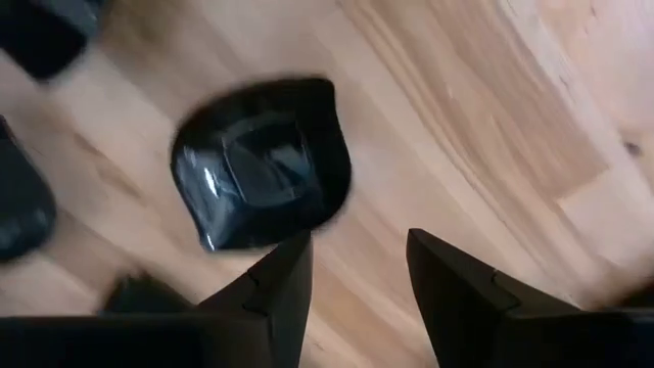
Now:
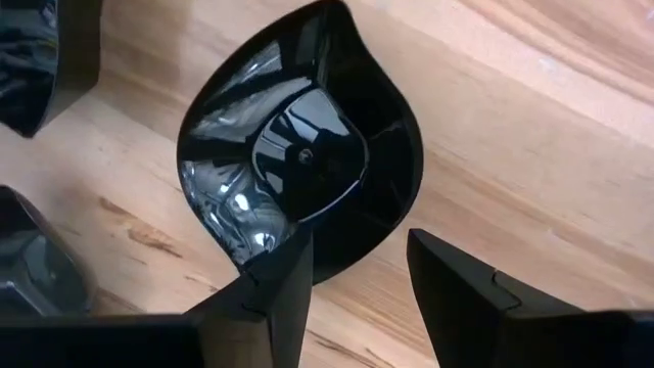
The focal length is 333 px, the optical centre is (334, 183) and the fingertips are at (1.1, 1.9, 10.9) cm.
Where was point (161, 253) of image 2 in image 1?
[123, 191]
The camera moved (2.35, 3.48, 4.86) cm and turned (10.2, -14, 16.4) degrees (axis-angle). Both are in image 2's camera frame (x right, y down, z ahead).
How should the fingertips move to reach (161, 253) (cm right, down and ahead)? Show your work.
Same point in image 1: (123, 191)
Lens distortion: small
Corrected for the turn = (123, 191) rotated by (-10.2, 14, -16.4) degrees = (235, 291)
Parallax in x = 235 - 161 = 74 px
Pixels from centre = 235 - 334 = -99 px
Depth = (focal length * move right - pixels from centre * move ahead) / parallax = (333 * 2.35 - (-99) * 4.86) / 74 = (782.55 - (-481.14)) / 74 = 1263.69 / 74 = 17.1 cm
Right of the camera = (x - centre x) * depth / focal length = (161 - 334) * 17.1 / 333 = -8.9 cm
Down from the camera = (y - centre y) * depth / focal length = (253 - 183) * 17.1 / 333 = 3.6 cm
From the fingertips = (right, down, depth) - fingertips = (-8.9, 3.6, 17.1) - (1.1, 1.9, 10.9) = (-10.0, 1.7, 6.2) cm
Between the fingers? no
